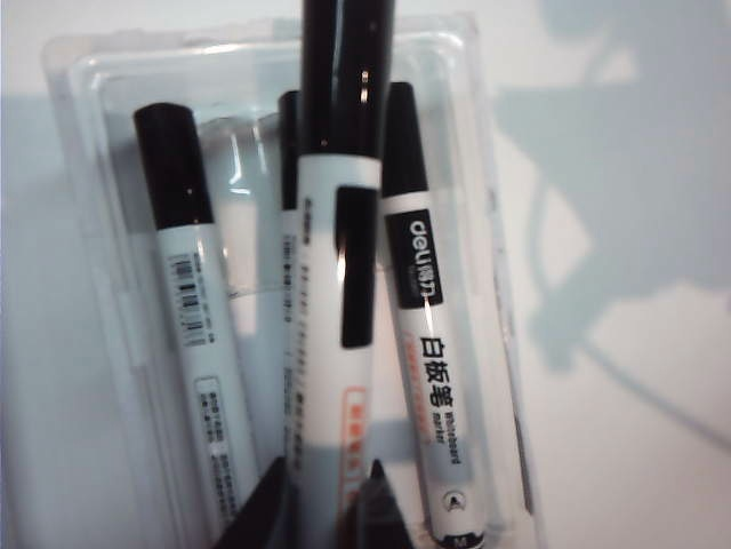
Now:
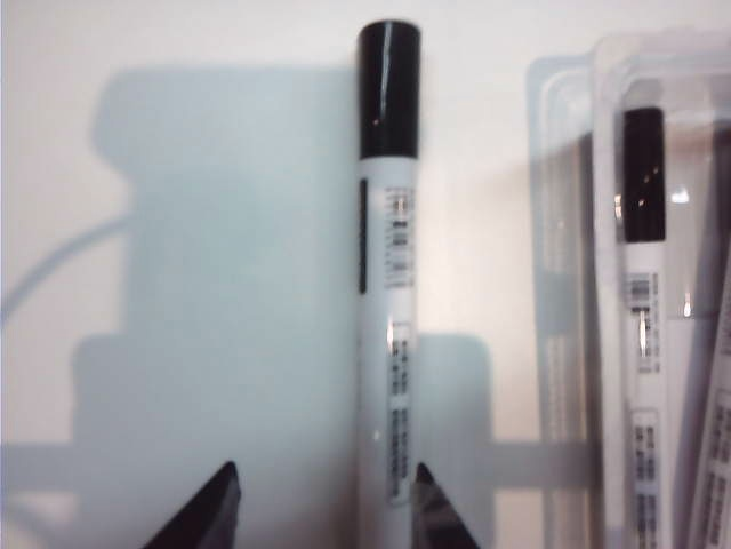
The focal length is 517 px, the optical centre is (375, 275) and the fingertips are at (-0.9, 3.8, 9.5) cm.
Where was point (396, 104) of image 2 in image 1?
out of view
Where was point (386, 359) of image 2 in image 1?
out of view
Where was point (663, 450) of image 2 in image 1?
[229, 411]
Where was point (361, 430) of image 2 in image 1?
out of view
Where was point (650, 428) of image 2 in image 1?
[212, 393]
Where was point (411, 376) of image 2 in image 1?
out of view
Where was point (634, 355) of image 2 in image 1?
[184, 328]
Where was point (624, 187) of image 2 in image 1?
[144, 178]
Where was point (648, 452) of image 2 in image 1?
[214, 416]
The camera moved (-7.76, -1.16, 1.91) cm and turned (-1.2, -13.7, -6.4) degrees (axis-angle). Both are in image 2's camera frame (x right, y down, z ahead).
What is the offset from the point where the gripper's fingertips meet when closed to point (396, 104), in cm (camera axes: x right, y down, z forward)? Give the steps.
In image 1: out of view, so can't triangulate
Estimated depth ≈ 12.4 cm
Right of the camera = (x - centre x) · depth / focal length = (396 - 375) · 12.4 / 517 = 0.5 cm
Down from the camera = (y - centre y) · depth / focal length = (104 - 275) · 12.4 / 517 = -4.1 cm
From the fingertips = (right, down, depth) - fingertips = (0.5, -4.1, 12.4) - (-0.9, 3.8, 9.5) = (1.4, -7.9, 2.9) cm
If I closed now, would that point be between the fingertips? no
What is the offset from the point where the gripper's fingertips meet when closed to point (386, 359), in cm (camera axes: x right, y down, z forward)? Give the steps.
In image 1: out of view, so can't triangulate
Estimated depth ≈ 12.5 cm
Right of the camera = (x - centre x) · depth / focal length = (386 - 375) · 12.5 / 517 = 0.3 cm
Down from the camera = (y - centre y) · depth / focal length = (359 - 275) · 12.5 / 517 = 2.0 cm
From the fingertips = (right, down, depth) - fingertips = (0.3, 2.0, 12.5) - (-0.9, 3.8, 9.5) = (1.2, -1.8, 3.0) cm
If I closed now, would that point be between the fingertips? no
